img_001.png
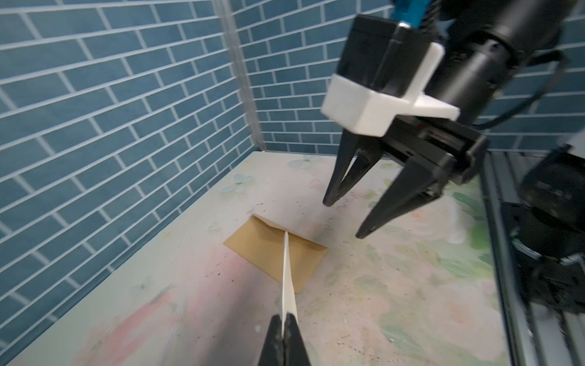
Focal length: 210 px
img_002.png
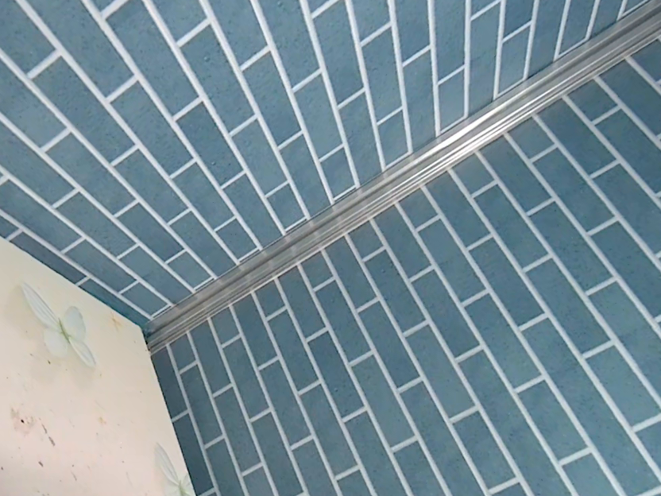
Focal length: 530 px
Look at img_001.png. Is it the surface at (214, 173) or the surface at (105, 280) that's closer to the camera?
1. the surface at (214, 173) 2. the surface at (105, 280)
2.

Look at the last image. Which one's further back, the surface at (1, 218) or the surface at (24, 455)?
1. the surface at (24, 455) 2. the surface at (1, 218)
2.

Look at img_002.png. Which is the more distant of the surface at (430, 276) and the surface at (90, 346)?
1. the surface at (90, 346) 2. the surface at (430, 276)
2.

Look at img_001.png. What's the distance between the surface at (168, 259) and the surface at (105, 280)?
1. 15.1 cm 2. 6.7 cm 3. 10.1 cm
1.

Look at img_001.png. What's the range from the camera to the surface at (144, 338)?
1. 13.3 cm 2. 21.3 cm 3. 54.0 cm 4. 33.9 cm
4.

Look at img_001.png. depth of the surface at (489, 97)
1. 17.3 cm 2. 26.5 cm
1.

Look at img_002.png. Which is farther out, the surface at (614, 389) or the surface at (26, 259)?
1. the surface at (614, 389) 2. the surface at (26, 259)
1.

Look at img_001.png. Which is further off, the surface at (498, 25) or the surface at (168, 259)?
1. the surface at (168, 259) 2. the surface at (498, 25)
1.

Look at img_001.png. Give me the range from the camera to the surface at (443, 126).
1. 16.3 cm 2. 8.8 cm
1.

